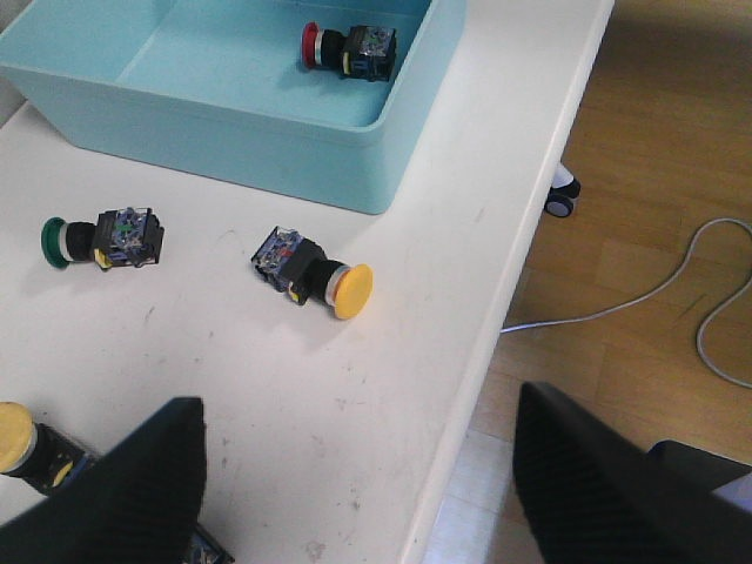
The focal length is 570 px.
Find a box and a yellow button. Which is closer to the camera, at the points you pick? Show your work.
Box: pixel (102, 64), depth ≈ 50.8 cm
Yellow button: pixel (356, 284), depth ≈ 36.8 cm
Compare the depths: 36.8 < 50.8
Closer: yellow button
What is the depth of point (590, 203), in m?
1.403
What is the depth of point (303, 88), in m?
0.495
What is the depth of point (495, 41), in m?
0.505
